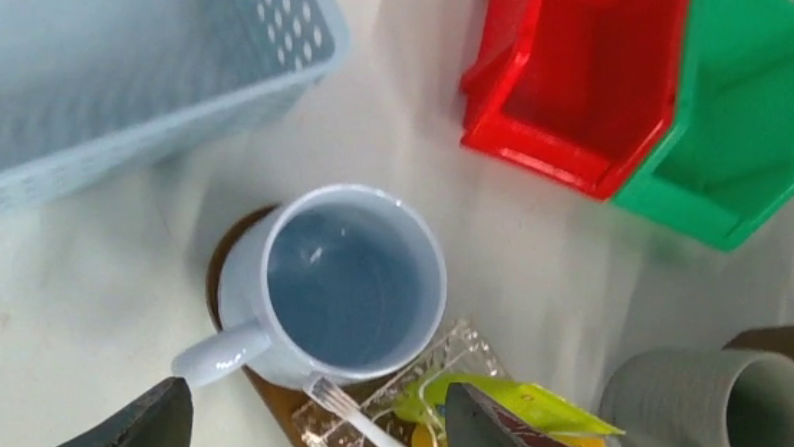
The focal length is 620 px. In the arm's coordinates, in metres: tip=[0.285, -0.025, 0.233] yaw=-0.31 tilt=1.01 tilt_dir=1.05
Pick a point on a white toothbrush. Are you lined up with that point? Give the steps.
White toothbrush: at (325, 391)
Going straight down, the gripper lands at: (203, 389)
Error right in the picture ~ 0.046 m
Error up in the picture ~ 0.000 m
Picture right, in the arm's axes = (cos(yaw), sin(yaw)) = (cos(-0.31), sin(-0.31)) = (0.952, -0.305)
Picture up, in the arm's axes = (-sin(yaw), cos(yaw)) = (0.305, 0.952)
Move = error right * picture right + error up * picture up = 0.046 * (0.952, -0.305) + 0.000 * (0.305, 0.952) = (0.044, -0.014) m
Goal = tip + move = (0.285, -0.025) + (0.044, -0.014) = (0.329, -0.039) m
Distance to move = sqrt(0.044**2 + (-0.014)**2) = 0.046 m
Lined up (within 0.02 m)? 0.046 >= 0.02, so no
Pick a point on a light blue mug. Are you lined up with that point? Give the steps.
Light blue mug: at (333, 272)
Going straight down, the gripper lands at: (203, 389)
Error right in the picture ~ 0.071 m
Error up in the picture ~ 0.069 m
Picture right, in the arm's axes = (cos(yaw), sin(yaw)) = (cos(-0.31), sin(-0.31)) = (0.952, -0.305)
Picture up, in the arm's axes = (-sin(yaw), cos(yaw)) = (0.305, 0.952)
Move = error right * picture right + error up * picture up = 0.071 * (0.952, -0.305) + 0.069 * (0.305, 0.952) = (0.089, 0.044) m
Goal = tip + move = (0.285, -0.025) + (0.089, 0.044) = (0.374, 0.019) m
Distance to move = sqrt(0.089**2 + 0.044**2) = 0.099 m
Lined up (within 0.02 m)? 0.099 >= 0.02, so no
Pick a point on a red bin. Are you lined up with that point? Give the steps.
Red bin: at (570, 79)
Going straight down, the gripper lands at: (203, 389)
Error right in the picture ~ 0.279 m
Error up in the picture ~ 0.236 m
Picture right, in the arm's axes = (cos(yaw), sin(yaw)) = (cos(-0.31), sin(-0.31)) = (0.952, -0.305)
Picture up, in the arm's axes = (-sin(yaw), cos(yaw)) = (0.305, 0.952)
Move = error right * picture right + error up * picture up = 0.279 * (0.952, -0.305) + 0.236 * (0.305, 0.952) = (0.338, 0.140) m
Goal = tip + move = (0.285, -0.025) + (0.338, 0.140) = (0.623, 0.115) m
Distance to move = sqrt(0.338**2 + 0.140**2) = 0.366 m
Lined up (within 0.02 m)? 0.366 >= 0.02, so no
